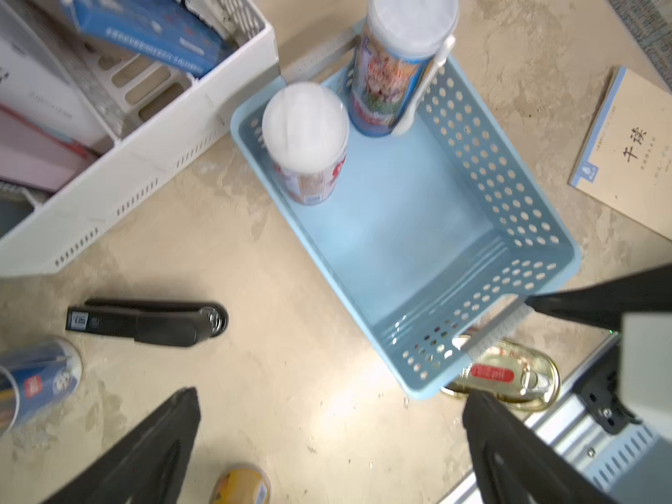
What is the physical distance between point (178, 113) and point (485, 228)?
348 mm

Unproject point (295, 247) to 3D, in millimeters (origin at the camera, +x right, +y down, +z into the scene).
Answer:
(-48, -6, 330)

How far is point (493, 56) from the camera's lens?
351 mm

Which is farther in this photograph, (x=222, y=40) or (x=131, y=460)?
(x=222, y=40)

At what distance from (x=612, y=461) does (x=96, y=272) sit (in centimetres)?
64.5

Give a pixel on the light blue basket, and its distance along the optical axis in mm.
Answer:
(402, 209), 339 mm

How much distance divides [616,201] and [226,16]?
19.70 inches

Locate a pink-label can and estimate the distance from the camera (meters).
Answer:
(306, 144), 0.202 meters

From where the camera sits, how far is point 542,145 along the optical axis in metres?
0.358

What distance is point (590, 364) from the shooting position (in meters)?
0.358

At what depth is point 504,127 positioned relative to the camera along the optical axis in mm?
354

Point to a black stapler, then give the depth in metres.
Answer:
(144,321), 0.266 metres

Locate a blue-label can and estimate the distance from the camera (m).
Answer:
(398, 65), 0.210 m

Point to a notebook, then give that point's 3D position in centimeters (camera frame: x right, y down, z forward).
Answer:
(659, 170), at (42.3, -10.0, 36.7)

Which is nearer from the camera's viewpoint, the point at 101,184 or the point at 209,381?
the point at 101,184

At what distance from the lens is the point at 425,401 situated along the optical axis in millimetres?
341

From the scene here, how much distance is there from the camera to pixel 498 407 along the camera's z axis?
0.281ft

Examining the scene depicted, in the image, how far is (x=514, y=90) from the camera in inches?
13.95

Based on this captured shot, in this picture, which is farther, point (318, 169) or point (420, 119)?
point (420, 119)

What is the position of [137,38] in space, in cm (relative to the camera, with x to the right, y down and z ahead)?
(-12.3, -12.4, 17.1)

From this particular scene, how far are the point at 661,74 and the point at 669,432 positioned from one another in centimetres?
51.6

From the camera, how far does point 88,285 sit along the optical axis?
310 millimetres
